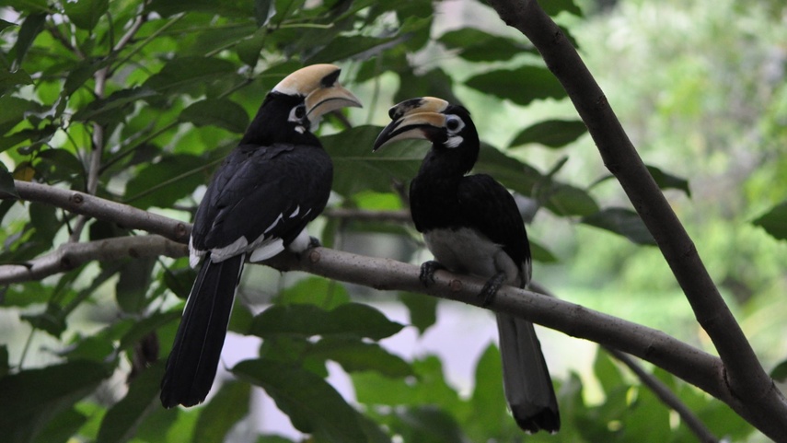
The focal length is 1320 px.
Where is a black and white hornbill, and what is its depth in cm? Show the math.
Position in the image: (252, 216)
Edges: (164, 404), (324, 64)
Apparent size = √((324 - 164)² + (404 - 64)²) = 376 px
Physical size ≈ 56.0 cm
Distance = focal length × physical size / apparent size = 1320 × 56.0 / 376 = 196.6 cm
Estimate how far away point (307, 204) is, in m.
2.004
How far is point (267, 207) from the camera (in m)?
1.960
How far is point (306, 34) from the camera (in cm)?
200.0
